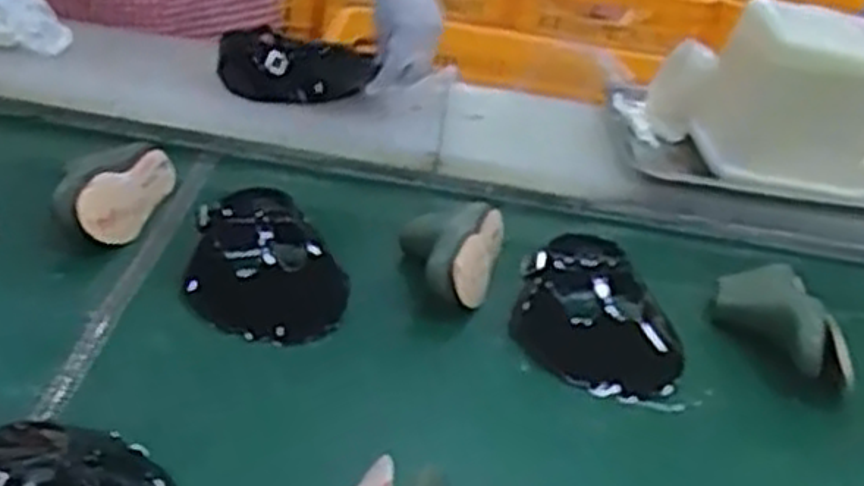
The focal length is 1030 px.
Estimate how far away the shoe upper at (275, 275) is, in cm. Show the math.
Opposite edges: (181, 282), (348, 282)
Actual span ~ 15.3 cm
Span in the image = 348 - 181 = 167 px
Distance = focal length * actual span / span in the image = 1030 * 15.3 / 167 = 94.4 cm
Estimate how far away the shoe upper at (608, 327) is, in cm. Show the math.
Opposite edges: (509, 331), (676, 331)
Actual span ~ 14.8 cm
Span in the image = 676 - 509 = 167 px
Distance = focal length * actual span / span in the image = 1030 * 14.8 / 167 = 91.3 cm
